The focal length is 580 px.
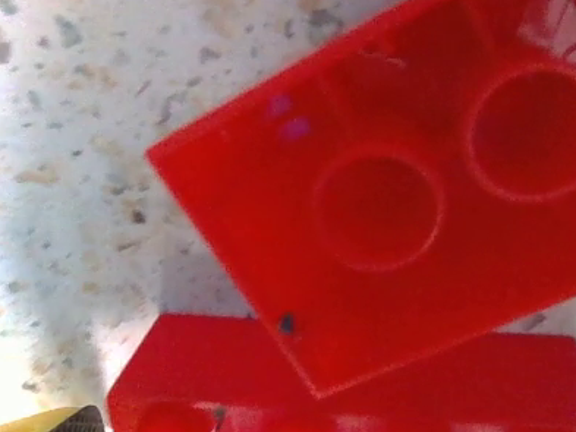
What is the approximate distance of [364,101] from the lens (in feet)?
0.178

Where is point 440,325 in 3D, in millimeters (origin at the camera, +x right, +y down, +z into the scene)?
(16, 11, 57)

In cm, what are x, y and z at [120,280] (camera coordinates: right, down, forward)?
(-2.5, 1.0, 8.9)

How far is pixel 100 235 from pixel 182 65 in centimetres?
2.9

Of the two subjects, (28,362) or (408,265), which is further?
(28,362)

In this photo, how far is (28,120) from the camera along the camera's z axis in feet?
0.265

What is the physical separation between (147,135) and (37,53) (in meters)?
0.017

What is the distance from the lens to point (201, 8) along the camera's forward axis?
71mm

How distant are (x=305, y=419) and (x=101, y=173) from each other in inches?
1.70

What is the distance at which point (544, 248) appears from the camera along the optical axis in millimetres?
52

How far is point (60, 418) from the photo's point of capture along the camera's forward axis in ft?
0.285

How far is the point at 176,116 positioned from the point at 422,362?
4.6 centimetres

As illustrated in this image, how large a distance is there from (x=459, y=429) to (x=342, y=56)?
0.150 feet

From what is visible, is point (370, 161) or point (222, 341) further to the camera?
point (222, 341)

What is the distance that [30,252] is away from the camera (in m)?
0.090

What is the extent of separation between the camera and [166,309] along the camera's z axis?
9.0 centimetres

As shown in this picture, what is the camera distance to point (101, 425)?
3.68 inches

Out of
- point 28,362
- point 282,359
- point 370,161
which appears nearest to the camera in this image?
point 370,161

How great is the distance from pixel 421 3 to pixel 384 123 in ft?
0.038

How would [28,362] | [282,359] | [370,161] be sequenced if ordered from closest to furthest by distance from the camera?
1. [370,161]
2. [282,359]
3. [28,362]

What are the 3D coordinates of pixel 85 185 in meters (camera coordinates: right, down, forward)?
(-0.028, -0.004, 0.083)

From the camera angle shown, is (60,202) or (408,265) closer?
(408,265)

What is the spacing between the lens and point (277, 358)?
79mm
